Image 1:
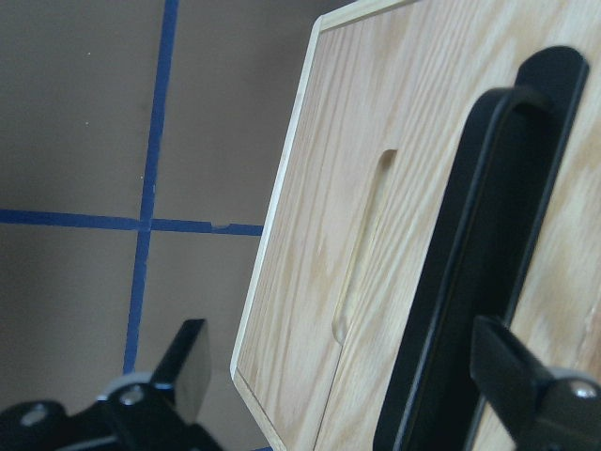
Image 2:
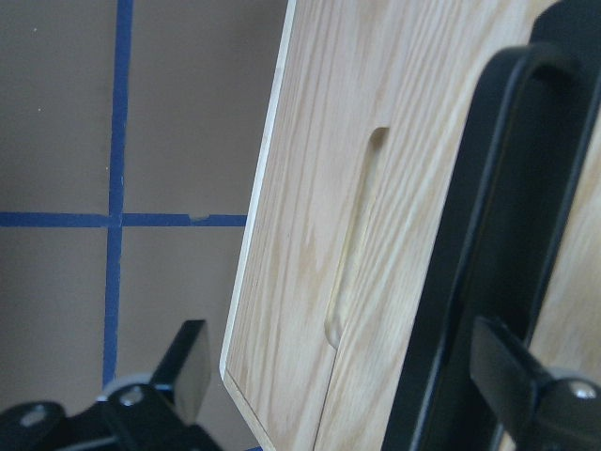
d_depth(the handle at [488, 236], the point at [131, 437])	5.2 cm
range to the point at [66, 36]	28.4 cm
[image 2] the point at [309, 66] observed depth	30.1 cm
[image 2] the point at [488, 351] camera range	13.1 cm
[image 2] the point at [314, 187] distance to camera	27.9 cm
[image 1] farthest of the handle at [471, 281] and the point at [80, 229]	the point at [80, 229]
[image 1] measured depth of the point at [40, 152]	31.6 cm
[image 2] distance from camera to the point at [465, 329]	14.1 cm
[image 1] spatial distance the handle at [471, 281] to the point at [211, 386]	32.5 cm
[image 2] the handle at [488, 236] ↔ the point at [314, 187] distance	15.3 cm
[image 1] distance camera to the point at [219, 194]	38.1 cm
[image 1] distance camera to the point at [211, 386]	42.0 cm
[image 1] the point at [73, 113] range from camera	31.9 cm
